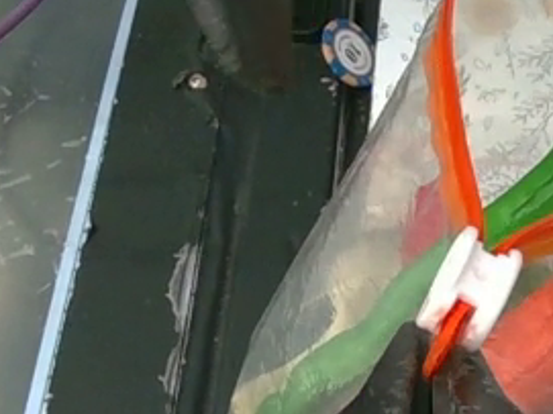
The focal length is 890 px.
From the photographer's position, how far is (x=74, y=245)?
458mm

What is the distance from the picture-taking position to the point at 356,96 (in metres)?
0.48

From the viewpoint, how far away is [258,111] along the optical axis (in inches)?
18.78

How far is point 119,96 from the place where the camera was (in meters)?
0.50

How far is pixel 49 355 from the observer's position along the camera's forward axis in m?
0.43

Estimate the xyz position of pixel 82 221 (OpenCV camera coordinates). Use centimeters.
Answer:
(-9.4, 0.8, 46.5)

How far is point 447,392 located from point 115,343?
0.34 meters

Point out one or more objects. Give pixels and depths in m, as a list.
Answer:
- white slider (470, 284): 0.116 m

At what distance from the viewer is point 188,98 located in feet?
1.60

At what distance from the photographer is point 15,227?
471 millimetres

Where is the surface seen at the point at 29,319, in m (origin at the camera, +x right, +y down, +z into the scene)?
(-0.114, 0.054, 0.444)

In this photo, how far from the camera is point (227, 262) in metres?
0.44

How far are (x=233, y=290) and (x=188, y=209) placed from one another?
5.2 centimetres
